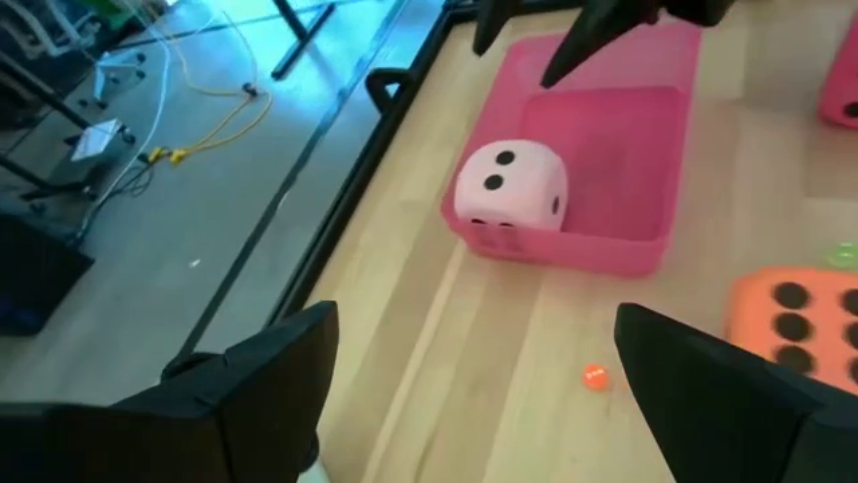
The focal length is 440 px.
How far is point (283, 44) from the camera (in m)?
2.79
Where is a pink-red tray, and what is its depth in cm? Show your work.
Pixel: (609, 118)
Opposite edges: (476, 122), (681, 154)
Size in the image = sqrt((681 - 476)**2 + (154 - 122)**2) = 207 px
True size ~ 19.7 cm
Depth = focal length * true size / size in the image = 440 * 19.7 / 207 = 41.9 cm
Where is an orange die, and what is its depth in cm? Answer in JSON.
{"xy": [794, 317], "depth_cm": 23.0}
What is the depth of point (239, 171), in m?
2.18
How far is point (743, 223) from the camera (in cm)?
34.5
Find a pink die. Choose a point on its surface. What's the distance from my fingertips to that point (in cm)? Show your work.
Where the fingertips would meet: at (473, 322), depth ~ 11.0 cm
Pink die: at (511, 183), depth ~ 34.8 cm
Ahead = object depth - fingertip depth = 34.8 - 11.0 = 23.8 cm
Right of the fingertips ~ 5.3 cm
Down from the fingertips ~ -6.9 cm
Total distance = sqrt(ahead**2 + right**2 + down**2) = sqrt(23.8**2 + 5.3**2 + (-6.9)**2) = 25.3 cm
